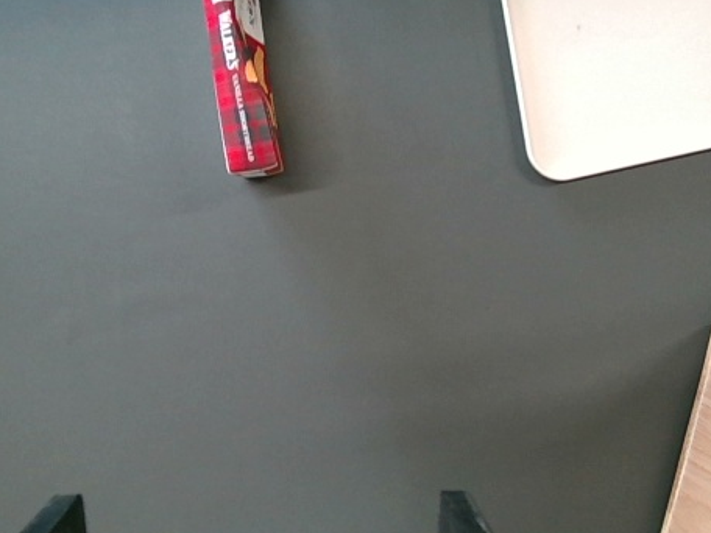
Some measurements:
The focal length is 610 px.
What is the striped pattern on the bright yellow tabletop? The surface is not yellow or striped; it is plain dark grey.
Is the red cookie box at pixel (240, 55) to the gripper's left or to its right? left
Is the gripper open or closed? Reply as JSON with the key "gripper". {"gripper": "open"}
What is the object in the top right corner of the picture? It is a pale, cream-pink tray with a rounded corner, only partly in view.
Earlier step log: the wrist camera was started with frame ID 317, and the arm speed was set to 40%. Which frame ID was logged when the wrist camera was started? Frame ID 317
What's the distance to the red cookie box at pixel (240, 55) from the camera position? approximately 470 mm
